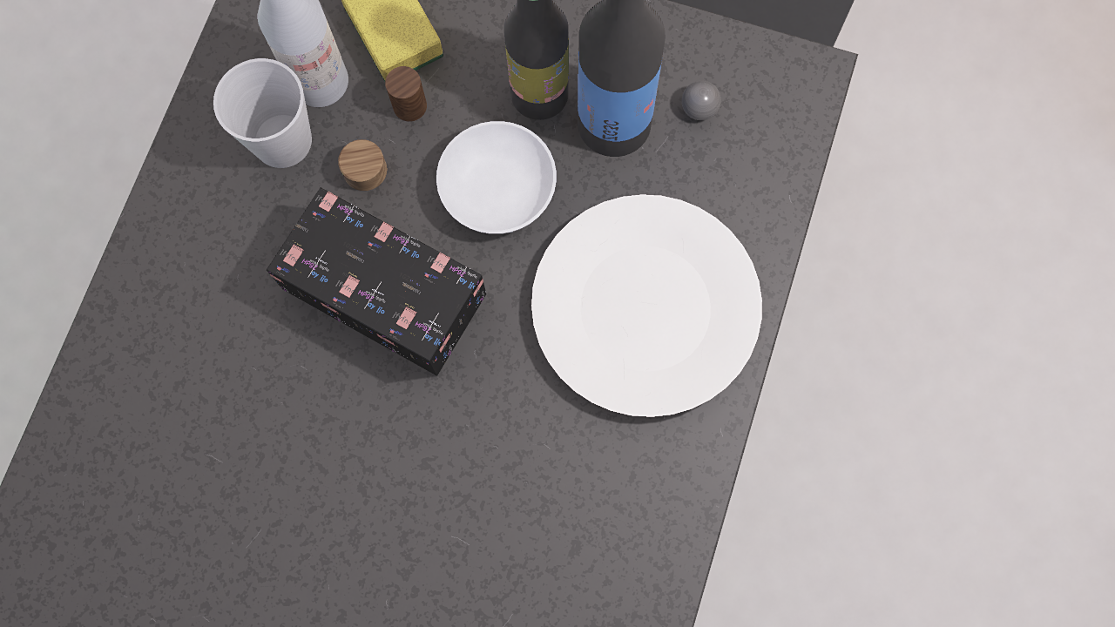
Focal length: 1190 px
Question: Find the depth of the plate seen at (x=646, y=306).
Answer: Maybe 1.171 m.

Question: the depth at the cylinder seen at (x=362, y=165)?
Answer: About 1.185 m.

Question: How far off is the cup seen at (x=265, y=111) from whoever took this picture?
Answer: Looks like 1.212 m.

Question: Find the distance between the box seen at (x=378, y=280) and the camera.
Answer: About 1.114 m from the camera.

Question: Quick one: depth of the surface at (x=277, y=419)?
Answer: Close to 1.149 m.

